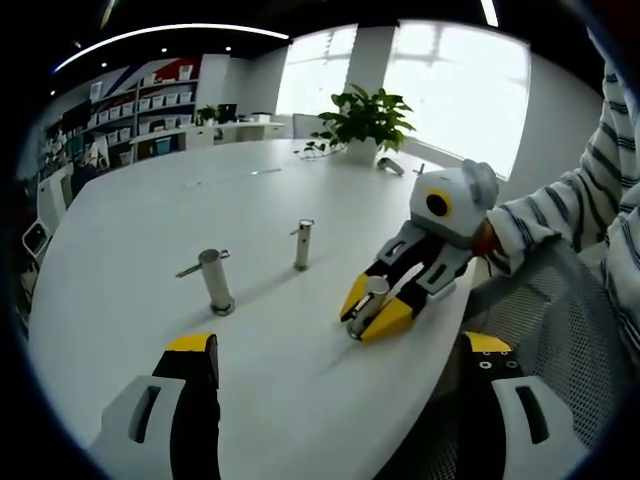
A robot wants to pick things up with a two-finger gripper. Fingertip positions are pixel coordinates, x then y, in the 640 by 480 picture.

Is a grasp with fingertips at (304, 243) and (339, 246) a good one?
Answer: No

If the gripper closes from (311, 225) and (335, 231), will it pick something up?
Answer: No

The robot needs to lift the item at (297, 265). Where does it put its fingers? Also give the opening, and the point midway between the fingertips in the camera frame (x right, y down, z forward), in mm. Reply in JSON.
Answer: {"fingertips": [[289, 242], [317, 248]], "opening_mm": 33, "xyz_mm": [-35, 2, 240]}

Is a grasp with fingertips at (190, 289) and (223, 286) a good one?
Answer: No

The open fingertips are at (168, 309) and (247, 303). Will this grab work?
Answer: No

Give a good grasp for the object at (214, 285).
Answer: [[179, 305], [236, 266]]

